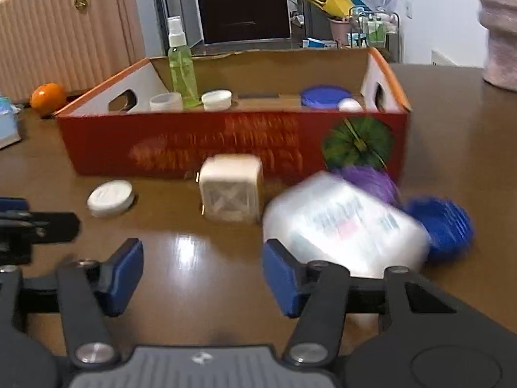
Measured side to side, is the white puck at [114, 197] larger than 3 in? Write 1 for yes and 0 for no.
0
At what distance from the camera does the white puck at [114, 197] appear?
Somewhere near 12.2 in.
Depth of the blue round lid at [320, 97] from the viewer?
Roughly 17.1 in from the viewpoint.
